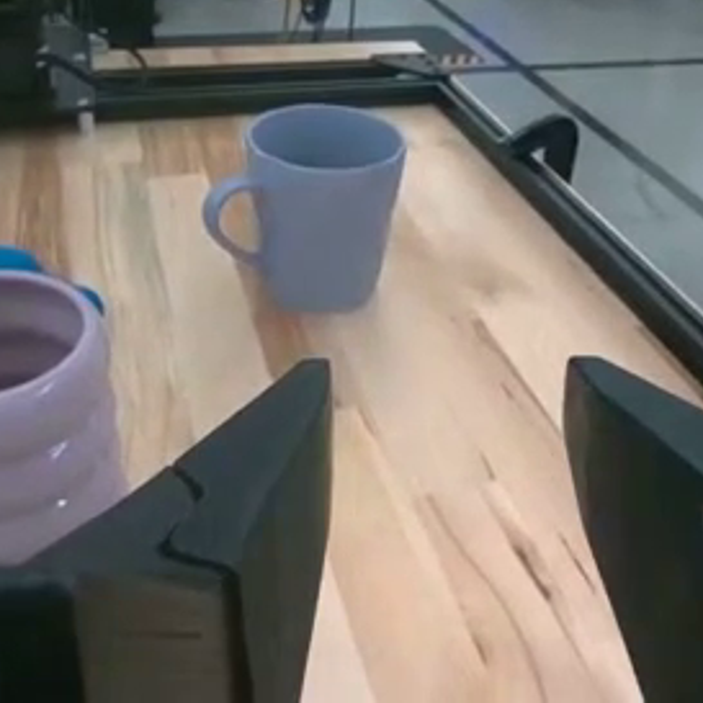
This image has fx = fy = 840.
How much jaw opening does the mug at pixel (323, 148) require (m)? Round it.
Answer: 0.10 m
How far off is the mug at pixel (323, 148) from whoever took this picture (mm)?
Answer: 504 mm
